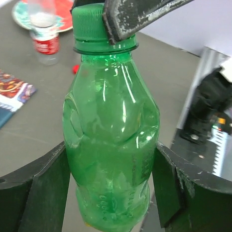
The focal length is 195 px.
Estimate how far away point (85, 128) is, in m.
0.11
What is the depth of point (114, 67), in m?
0.10
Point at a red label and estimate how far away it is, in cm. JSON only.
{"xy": [48, 46], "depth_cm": 50.0}
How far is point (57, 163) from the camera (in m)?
0.11
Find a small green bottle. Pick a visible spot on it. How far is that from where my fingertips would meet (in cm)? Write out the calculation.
Where the fingertips would meet: at (111, 145), depth ~ 14.9 cm
Small green bottle: at (110, 129), depth ~ 10.4 cm
Ahead = object depth - fingertip depth = 10.4 - 14.9 = -4.5 cm
Right of the fingertips ~ -0.1 cm
Down from the fingertips ~ -1.4 cm
Distance = sqrt(ahead**2 + right**2 + down**2) = sqrt((-4.5)**2 + (-0.1)**2 + (-1.4)**2) = 4.7 cm
